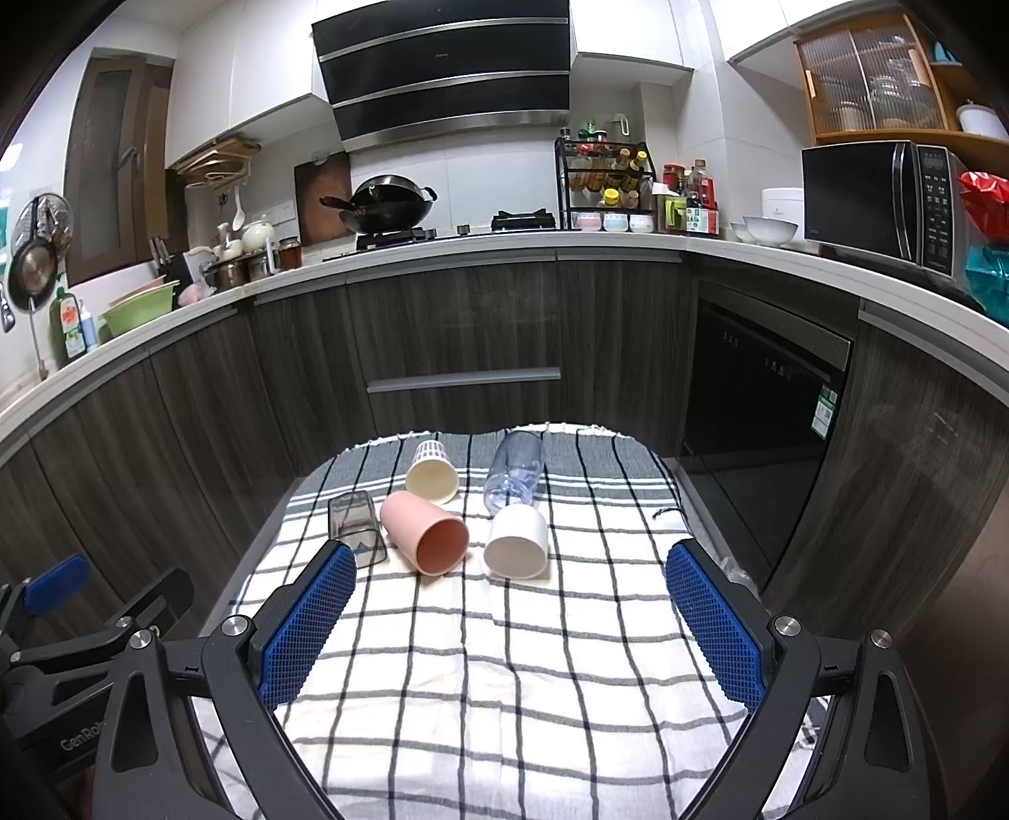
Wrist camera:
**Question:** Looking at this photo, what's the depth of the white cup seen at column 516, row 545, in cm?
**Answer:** 38.8

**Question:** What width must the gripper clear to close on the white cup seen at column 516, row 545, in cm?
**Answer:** 6.3

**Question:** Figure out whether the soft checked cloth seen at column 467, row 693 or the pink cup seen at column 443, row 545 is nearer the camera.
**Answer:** soft checked cloth

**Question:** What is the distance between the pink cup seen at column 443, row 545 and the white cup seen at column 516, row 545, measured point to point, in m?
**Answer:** 0.099

